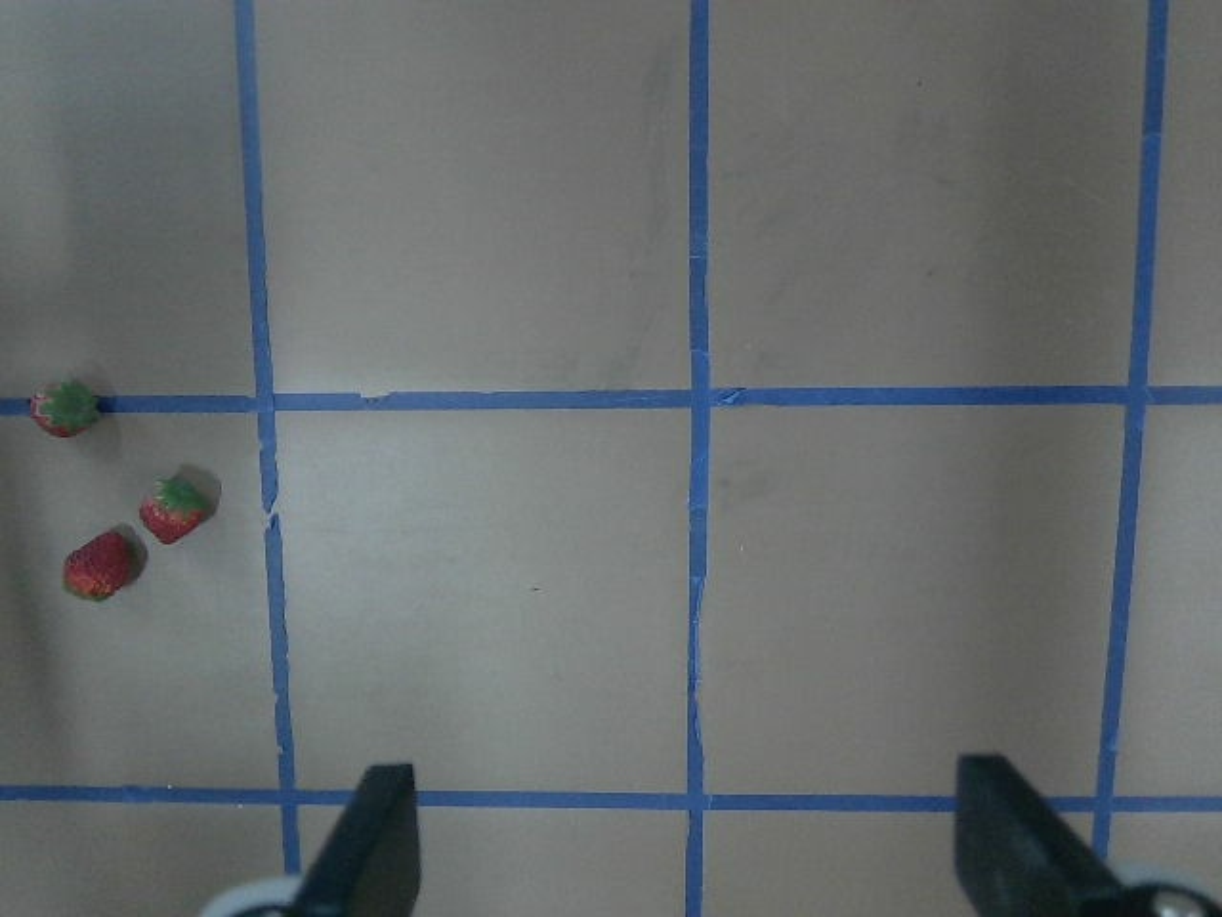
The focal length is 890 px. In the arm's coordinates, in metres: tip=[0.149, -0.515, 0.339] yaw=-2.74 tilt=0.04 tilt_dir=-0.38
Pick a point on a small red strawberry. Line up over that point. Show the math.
Small red strawberry: at (176, 507)
Spot straight below the gripper: (659, 518)
Offset right in the image: about -0.262 m
Offset up in the image: about 0.013 m
Image right, in the arm's axes = (cos(yaw), sin(yaw)) = (cos(-2.74), sin(-2.74)) = (-0.920, -0.391)
Image up, in the arm's axes = (-sin(yaw), cos(yaw)) = (0.391, -0.920)
Move = offset right * image right + offset up * image up = -0.262 * (-0.920, -0.391) + 0.013 * (0.391, -0.920) = (0.246, 0.090) m
Goal = tip + move = (0.149, -0.515) + (0.246, 0.090) = (0.395, -0.425) m
Length of the move = sqrt(0.246^2 + 0.090^2) = 0.262 m
Lined up before the move (within 0.02 m)? 0.262 >= 0.02, so no
